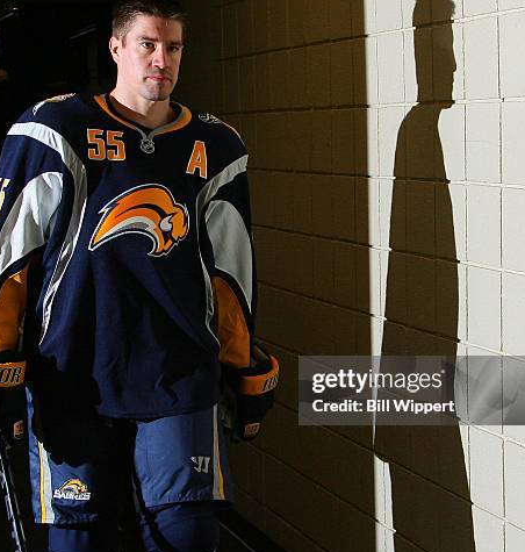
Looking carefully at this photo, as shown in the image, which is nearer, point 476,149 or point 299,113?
point 476,149

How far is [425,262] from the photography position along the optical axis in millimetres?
2851

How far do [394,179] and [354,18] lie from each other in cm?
45

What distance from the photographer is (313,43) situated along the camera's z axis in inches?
133

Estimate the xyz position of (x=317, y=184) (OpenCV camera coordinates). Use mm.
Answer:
(153, -254, 3405)

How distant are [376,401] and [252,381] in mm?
451

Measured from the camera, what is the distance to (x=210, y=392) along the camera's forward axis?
105 inches

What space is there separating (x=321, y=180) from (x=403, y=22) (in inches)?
24.7

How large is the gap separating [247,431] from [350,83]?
940 millimetres

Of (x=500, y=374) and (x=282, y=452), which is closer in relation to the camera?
(x=500, y=374)

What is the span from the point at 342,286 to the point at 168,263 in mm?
776

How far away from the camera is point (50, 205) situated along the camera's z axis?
8.48 ft

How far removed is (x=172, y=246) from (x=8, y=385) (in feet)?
1.49

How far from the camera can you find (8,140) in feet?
8.66

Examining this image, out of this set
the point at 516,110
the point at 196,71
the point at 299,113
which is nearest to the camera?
the point at 516,110

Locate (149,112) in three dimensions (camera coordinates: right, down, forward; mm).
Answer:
(-248, -358, 2684)

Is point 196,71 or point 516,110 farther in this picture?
point 196,71

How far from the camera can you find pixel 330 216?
131 inches

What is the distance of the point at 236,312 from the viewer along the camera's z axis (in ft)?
9.24

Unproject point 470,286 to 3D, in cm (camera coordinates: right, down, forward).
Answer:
(45, 2, 267)

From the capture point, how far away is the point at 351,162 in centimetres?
318

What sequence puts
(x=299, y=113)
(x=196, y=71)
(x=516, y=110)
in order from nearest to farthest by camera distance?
(x=516, y=110) → (x=299, y=113) → (x=196, y=71)

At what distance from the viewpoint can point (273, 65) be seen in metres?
3.65
